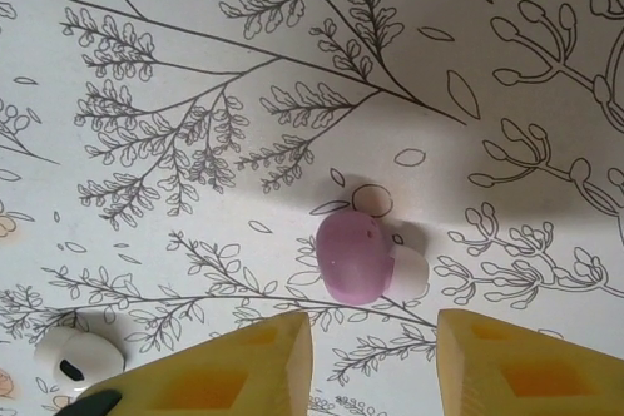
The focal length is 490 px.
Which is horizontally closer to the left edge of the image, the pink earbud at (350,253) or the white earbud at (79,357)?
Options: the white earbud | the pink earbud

the white earbud

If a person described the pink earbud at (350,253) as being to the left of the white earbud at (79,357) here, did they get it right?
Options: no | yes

no

